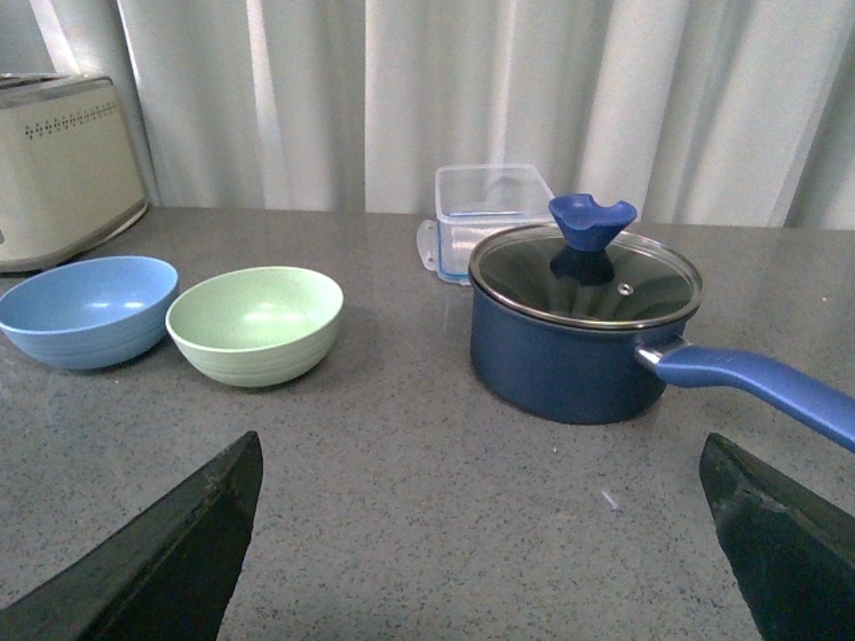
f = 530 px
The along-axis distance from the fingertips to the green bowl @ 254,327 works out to 13 inches.
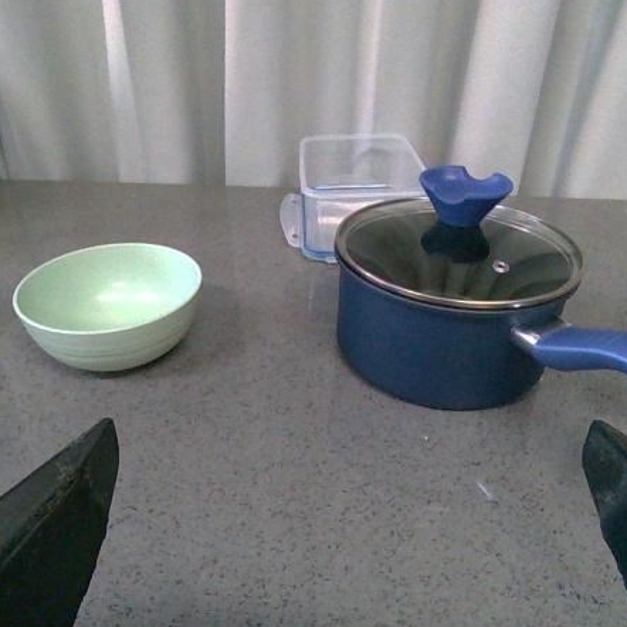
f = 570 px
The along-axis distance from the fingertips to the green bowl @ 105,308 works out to 13 inches.
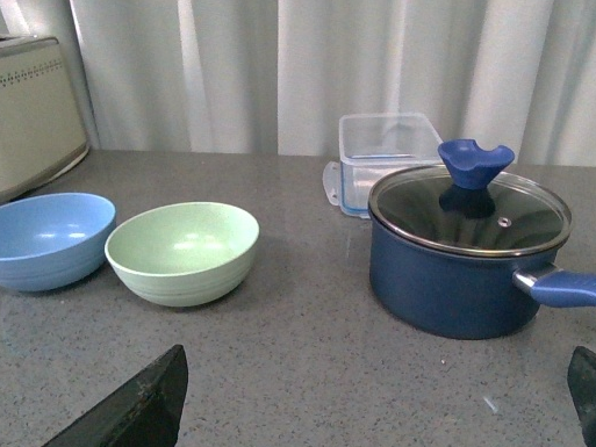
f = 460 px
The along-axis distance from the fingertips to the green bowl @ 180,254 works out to 13 inches.
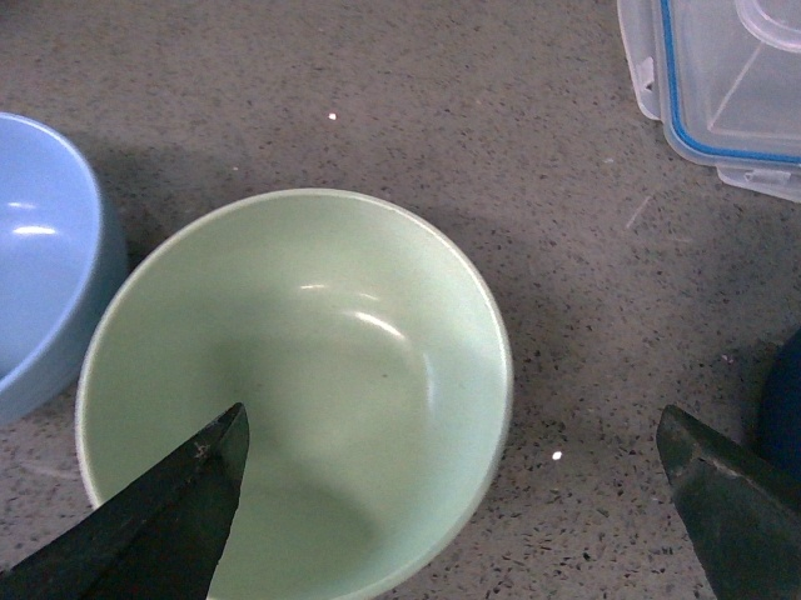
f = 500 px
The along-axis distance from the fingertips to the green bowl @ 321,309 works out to 4 inches.
